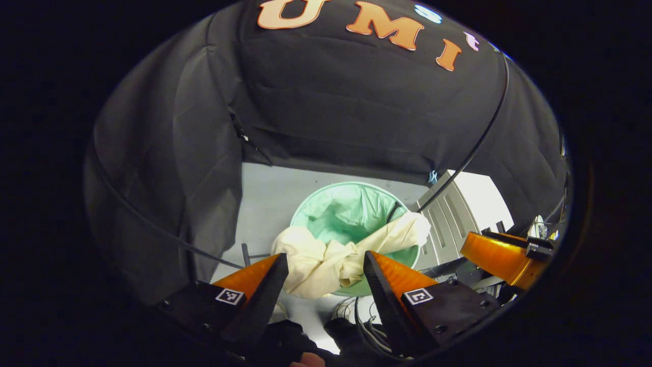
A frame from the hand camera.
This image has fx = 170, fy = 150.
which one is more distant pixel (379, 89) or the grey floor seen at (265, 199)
the grey floor seen at (265, 199)
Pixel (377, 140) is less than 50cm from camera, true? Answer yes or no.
no
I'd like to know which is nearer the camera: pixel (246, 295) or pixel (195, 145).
pixel (246, 295)
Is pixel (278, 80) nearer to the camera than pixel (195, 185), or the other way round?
pixel (195, 185)
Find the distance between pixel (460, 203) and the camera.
around 44.7cm
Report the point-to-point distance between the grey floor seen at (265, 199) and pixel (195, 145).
around 55.4cm
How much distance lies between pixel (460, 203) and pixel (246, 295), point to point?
around 66.3cm
